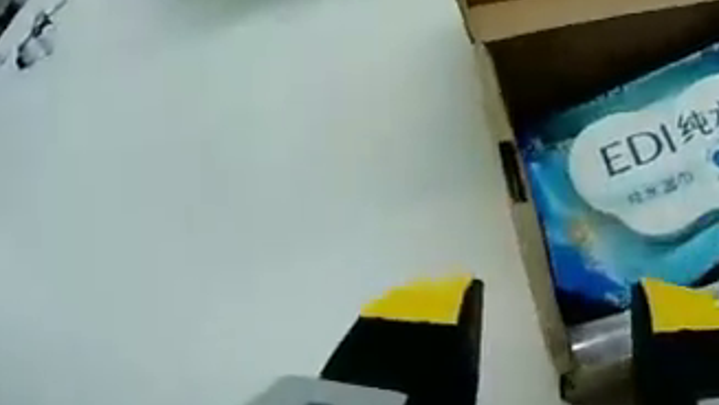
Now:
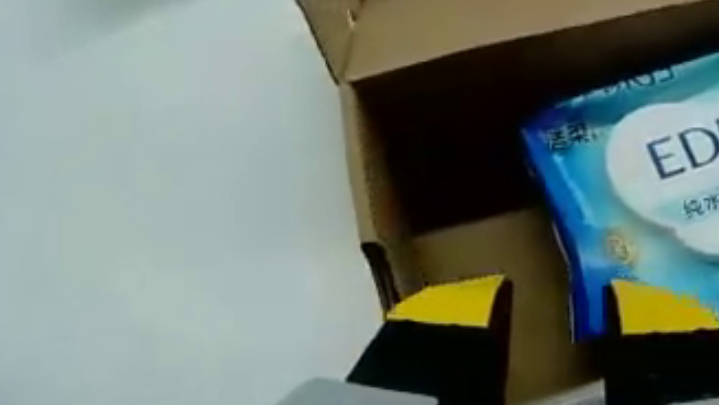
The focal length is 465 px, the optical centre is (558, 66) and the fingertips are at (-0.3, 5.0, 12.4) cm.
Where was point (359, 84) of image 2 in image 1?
[492, 45]
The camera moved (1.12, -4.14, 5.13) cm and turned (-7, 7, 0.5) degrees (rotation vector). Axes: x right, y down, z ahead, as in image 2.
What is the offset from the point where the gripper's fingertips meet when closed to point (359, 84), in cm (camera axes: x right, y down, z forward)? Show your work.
Match in image 1: (492, 45)
Lens distortion: small
Corrected for the turn = (492, 45) rotated by (7, -7, -0.5) degrees = (431, -13)
Parallax in y = -13 - 84 = -97 px
Pixels from centre = -13 - 66 = -79 px
Depth = (focal length × move down - pixels from centre × move ahead) / parallax = (465 × (-4.14) - (-79) × 5.13) / (-97) = (-1925.1 - (-405.27)) / (-97) = -1519.83 / (-97) = 15.7 cm
Right of the camera ≈ -7.2 cm
Down from the camera ≈ 0.6 cm
Offset = (right, down, depth) - fingertips = (-7.2, 0.6, 15.7) - (-0.3, 5.0, 12.4) = (-6.9, -4.4, 3.3) cm
Would the fingertips close on that exact spot? no
